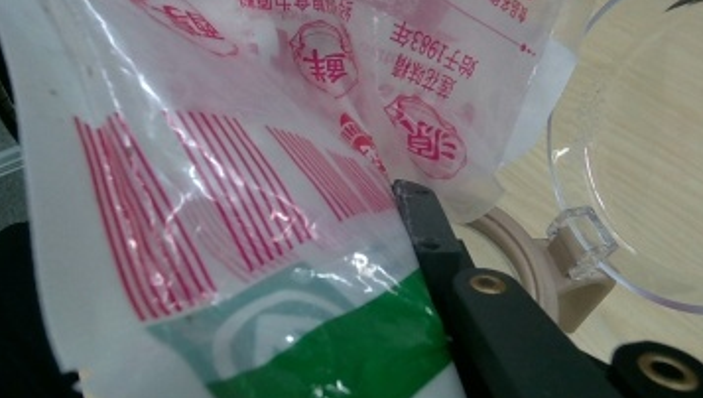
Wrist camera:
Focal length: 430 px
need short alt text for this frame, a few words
Black gripper at a printed plastic packet
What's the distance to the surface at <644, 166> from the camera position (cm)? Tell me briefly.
That's 27.9 centimeters.
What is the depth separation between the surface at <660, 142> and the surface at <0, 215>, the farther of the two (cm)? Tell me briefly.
80.6 centimeters behind.
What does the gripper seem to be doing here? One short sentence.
It seems to be handling a plastic packet near an open container.
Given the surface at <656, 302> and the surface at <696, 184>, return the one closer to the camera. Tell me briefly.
the surface at <656, 302>
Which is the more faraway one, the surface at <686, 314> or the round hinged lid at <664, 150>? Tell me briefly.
The round hinged lid at <664, 150> is further.
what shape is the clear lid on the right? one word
Round
